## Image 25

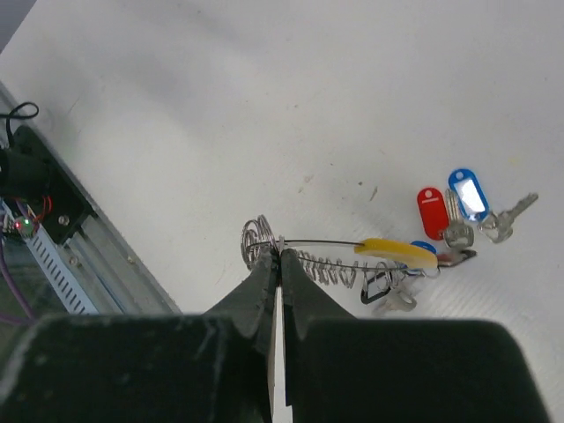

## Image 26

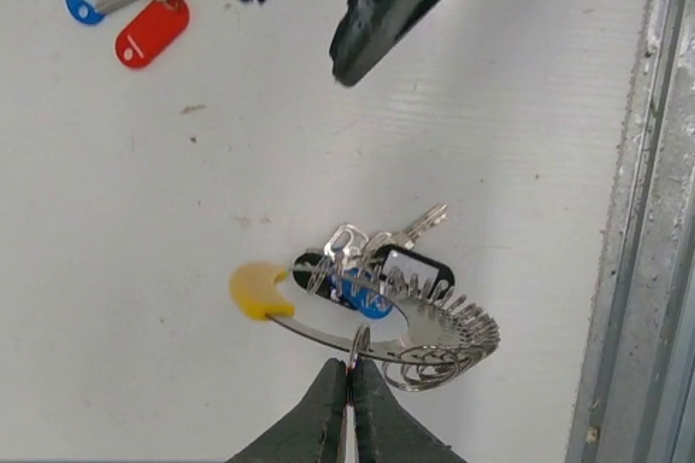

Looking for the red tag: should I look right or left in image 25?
right
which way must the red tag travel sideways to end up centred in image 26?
right
